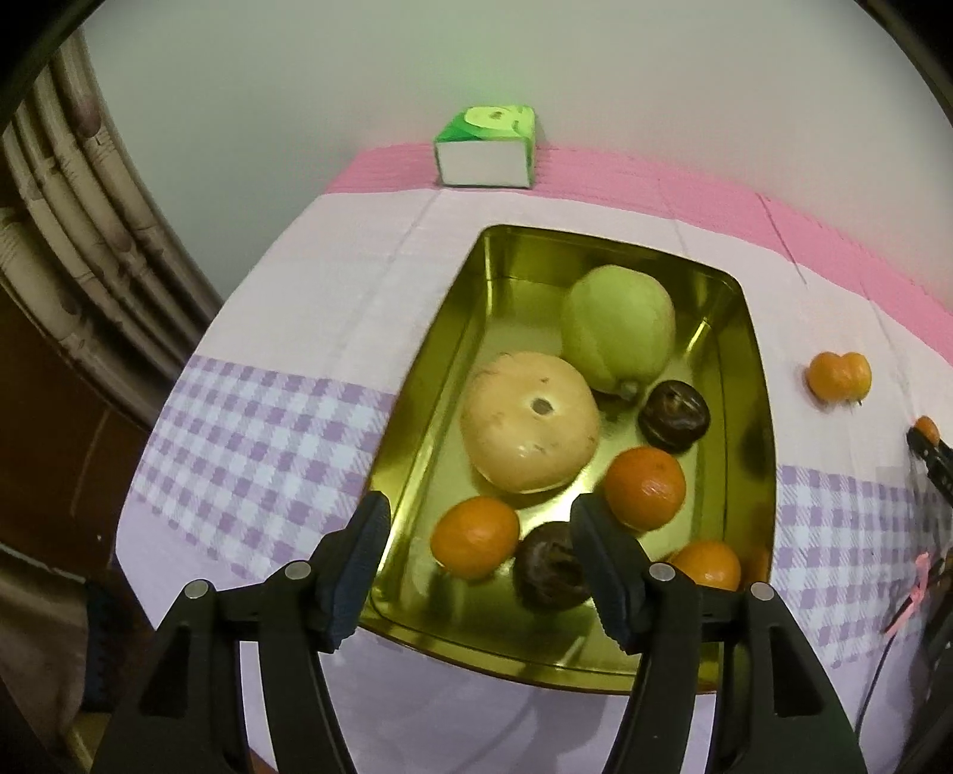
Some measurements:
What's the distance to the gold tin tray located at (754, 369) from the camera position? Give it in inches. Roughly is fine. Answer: 6 in
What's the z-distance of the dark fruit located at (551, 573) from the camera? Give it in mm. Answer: 137 mm
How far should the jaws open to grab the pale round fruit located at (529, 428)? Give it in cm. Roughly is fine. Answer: 6 cm
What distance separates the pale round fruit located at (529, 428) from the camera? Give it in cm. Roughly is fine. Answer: 15 cm
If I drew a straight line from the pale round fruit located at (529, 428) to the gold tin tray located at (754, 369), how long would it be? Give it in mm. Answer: 134 mm
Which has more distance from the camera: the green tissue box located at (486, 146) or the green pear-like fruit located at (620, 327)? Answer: The green tissue box
